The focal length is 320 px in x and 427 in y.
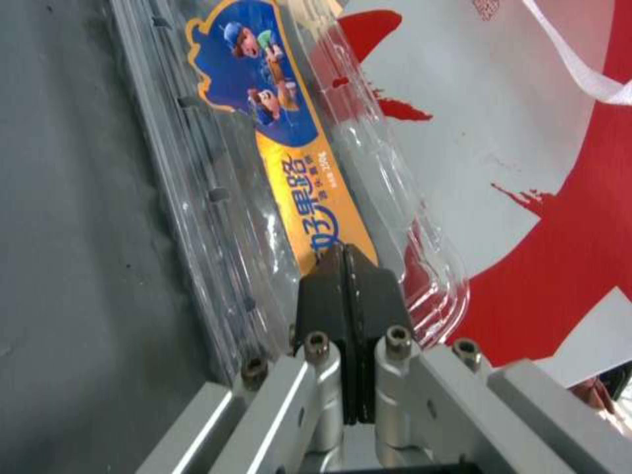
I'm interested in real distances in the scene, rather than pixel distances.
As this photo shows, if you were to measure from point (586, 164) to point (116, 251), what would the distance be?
24.3 cm

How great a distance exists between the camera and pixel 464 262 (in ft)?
0.75

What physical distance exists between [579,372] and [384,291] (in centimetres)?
16.5

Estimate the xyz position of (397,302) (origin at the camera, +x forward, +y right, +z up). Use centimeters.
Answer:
(10.9, 2.8, -1.6)

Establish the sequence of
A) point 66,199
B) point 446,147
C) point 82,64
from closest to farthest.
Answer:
point 66,199
point 82,64
point 446,147

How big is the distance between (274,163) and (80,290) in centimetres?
8.4

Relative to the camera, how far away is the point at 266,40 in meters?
0.17

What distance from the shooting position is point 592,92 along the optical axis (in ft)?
0.49

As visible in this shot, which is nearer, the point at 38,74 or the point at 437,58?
the point at 38,74

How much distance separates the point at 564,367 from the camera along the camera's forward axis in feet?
0.65

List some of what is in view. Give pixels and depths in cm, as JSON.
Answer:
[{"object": "red-and-white bag", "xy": [560, 197], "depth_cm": 19.3}, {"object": "blue-orange label", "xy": [290, 151], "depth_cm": 15.5}]

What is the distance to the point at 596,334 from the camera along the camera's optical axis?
0.618 ft

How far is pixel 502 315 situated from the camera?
8.48 inches

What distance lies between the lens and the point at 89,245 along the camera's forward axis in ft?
0.37

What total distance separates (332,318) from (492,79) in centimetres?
18.6

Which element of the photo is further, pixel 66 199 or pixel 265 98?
pixel 265 98

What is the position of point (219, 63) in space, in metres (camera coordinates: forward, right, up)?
(0.158, -0.048, 0.066)

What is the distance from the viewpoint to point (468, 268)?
8.92 inches
